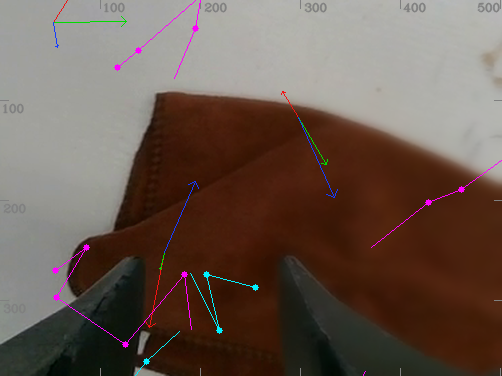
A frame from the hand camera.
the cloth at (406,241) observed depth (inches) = 10.2
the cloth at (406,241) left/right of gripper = right
